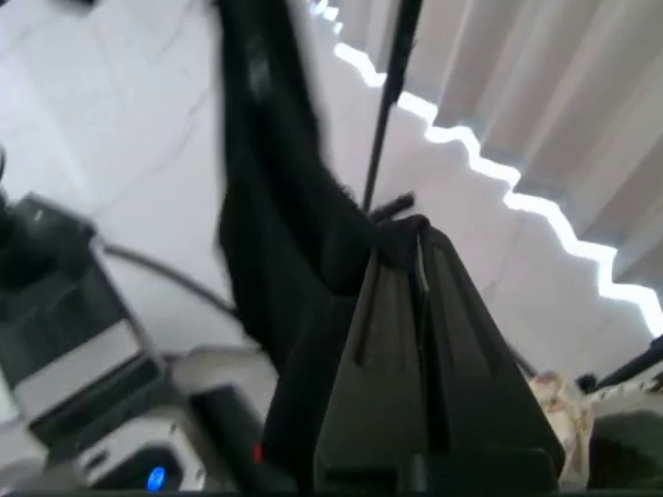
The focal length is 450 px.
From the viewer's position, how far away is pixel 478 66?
4.439 ft

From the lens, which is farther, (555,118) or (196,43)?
(196,43)

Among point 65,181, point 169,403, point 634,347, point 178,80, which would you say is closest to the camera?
point 169,403

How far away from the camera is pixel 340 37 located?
1.83 meters

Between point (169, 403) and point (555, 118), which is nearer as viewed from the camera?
point (169, 403)

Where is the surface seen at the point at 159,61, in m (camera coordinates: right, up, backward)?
(-0.617, 0.679, -1.665)

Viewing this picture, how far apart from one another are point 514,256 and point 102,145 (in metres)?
1.30

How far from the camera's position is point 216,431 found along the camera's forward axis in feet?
2.46

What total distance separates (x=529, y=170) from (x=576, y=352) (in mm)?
552

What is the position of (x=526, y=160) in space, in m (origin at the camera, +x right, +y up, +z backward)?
(0.602, 0.270, -1.315)

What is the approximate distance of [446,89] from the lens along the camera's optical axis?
57.60 inches

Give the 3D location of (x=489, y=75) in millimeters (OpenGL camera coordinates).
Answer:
(495, 541, -1343)

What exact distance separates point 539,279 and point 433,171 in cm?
49.6

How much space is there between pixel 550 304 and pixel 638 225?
1.042 ft

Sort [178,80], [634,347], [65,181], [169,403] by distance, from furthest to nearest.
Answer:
1. [178,80]
2. [65,181]
3. [634,347]
4. [169,403]

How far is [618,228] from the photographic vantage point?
1.18 m

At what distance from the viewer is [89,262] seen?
0.62 meters

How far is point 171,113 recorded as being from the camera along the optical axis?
59.95 inches

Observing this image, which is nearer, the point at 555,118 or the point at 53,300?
the point at 53,300

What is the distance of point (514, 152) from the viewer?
1363mm

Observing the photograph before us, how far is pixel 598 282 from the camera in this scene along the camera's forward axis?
1.26m

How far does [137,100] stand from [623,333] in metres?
1.68

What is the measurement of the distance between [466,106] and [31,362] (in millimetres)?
1374
